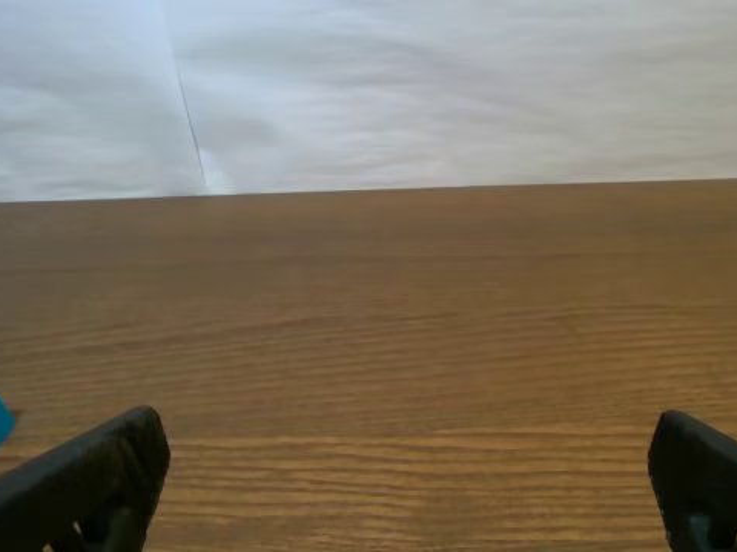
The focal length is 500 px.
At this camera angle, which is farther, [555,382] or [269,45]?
[269,45]

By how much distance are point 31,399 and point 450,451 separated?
0.295 m

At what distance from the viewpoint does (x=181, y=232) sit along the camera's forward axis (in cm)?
58.0

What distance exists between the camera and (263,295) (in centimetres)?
46.3

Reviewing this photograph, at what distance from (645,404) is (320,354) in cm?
23.1

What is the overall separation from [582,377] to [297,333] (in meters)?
0.220

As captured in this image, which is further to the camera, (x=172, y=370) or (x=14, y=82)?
(x=14, y=82)

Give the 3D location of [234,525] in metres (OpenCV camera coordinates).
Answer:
(-0.071, 0.133, 0.272)

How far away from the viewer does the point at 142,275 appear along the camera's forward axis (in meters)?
0.506

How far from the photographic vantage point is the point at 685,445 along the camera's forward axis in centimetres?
8.0

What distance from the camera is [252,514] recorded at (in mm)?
276

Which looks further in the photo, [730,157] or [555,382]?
[730,157]

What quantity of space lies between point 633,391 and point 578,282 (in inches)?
5.40

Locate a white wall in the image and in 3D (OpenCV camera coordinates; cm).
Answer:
(532, 92), at (19.2, -21.5, 57.6)

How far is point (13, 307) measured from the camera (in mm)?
473

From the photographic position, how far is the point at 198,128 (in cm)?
62.0

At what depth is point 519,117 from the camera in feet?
1.944

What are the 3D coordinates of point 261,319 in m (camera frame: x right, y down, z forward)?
(-0.089, 0.037, 0.431)
